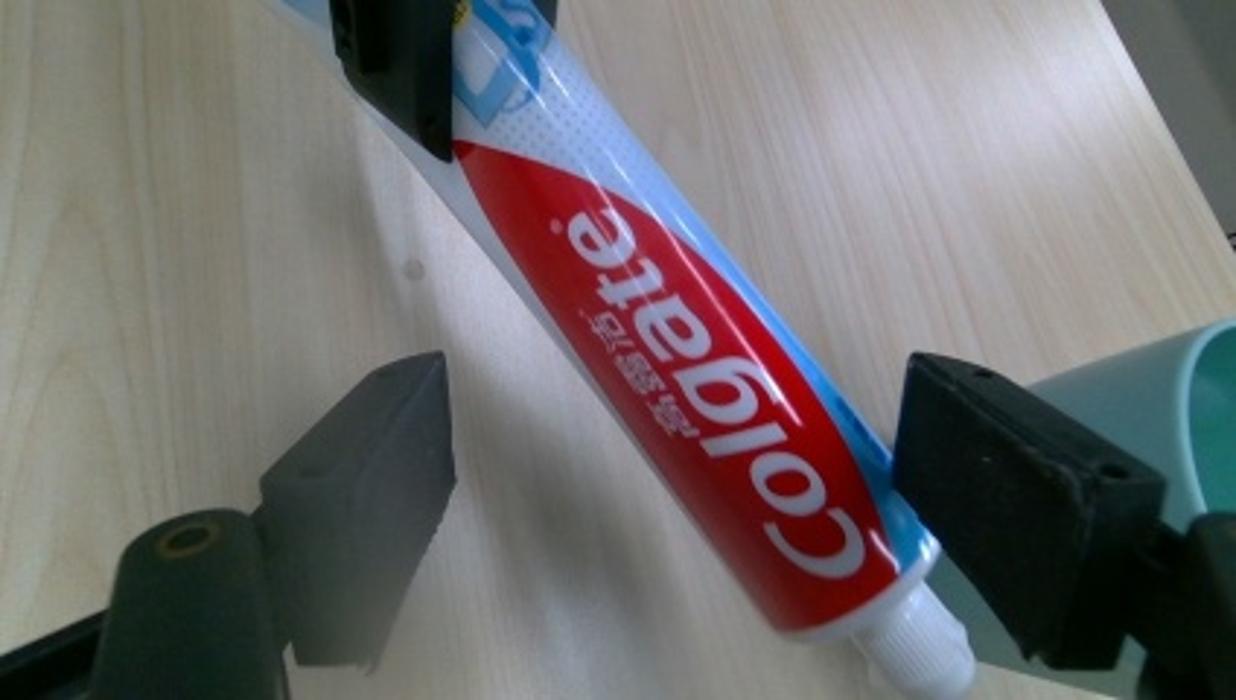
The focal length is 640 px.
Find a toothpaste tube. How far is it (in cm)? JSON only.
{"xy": [762, 447], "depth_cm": 8.6}
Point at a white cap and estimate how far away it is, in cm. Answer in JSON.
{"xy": [916, 646], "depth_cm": 9.0}
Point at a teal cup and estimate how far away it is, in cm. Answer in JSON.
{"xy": [1152, 398], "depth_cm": 13.0}
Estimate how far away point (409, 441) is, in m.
0.082
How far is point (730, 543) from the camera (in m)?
0.093
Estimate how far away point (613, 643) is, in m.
0.169
